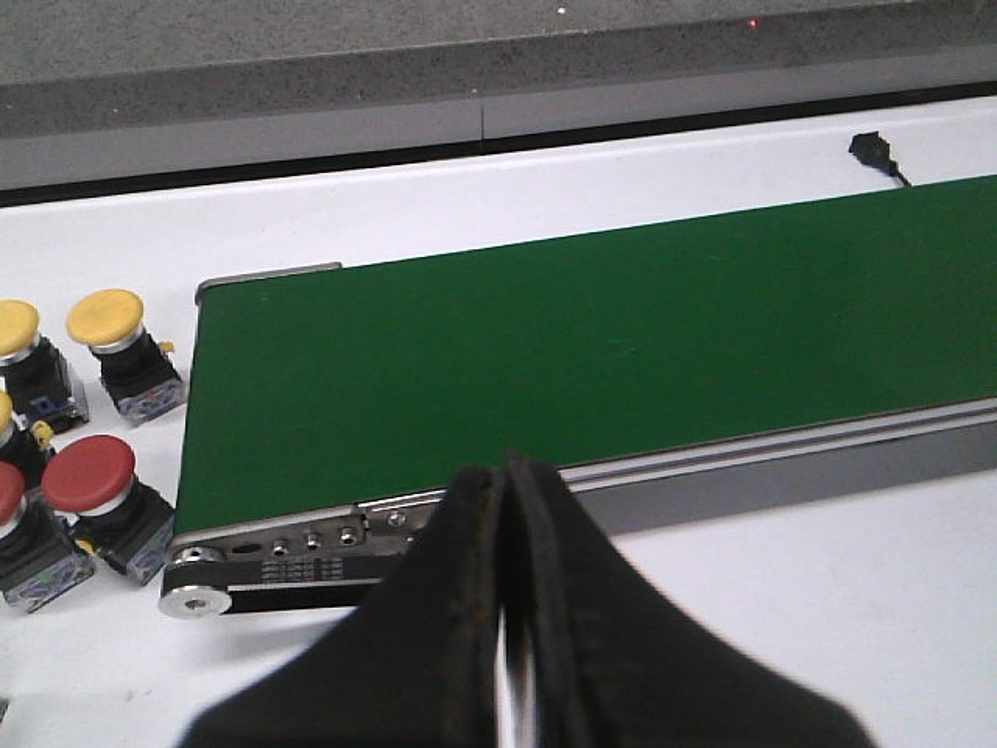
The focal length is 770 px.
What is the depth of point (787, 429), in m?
0.353
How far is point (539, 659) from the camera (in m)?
0.076
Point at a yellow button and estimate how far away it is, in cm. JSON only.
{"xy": [105, 318], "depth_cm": 39.9}
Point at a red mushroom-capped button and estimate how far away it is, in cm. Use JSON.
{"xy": [91, 471], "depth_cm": 33.7}
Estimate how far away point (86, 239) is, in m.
0.550
